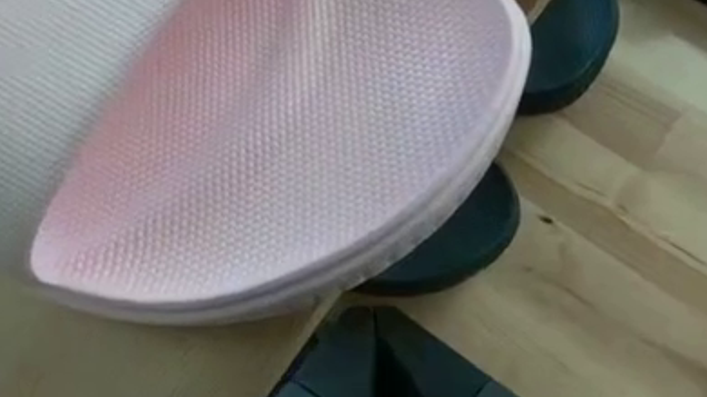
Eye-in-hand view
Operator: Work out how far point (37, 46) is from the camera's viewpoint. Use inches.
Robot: 3.5 inches
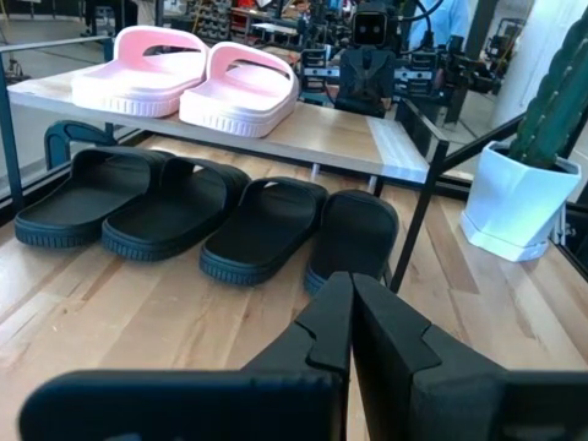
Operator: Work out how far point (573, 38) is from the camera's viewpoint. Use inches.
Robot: 17.8 inches
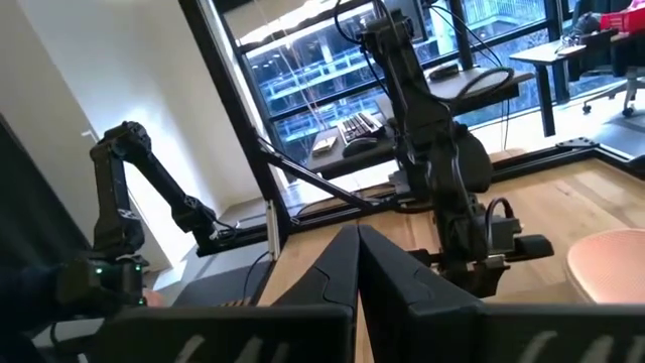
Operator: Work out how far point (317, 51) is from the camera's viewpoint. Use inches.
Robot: 136.1 inches
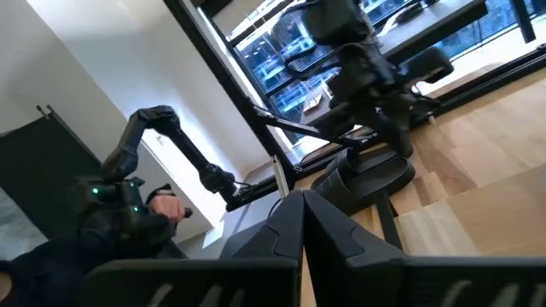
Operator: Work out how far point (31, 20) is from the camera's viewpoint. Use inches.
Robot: 94.4 inches
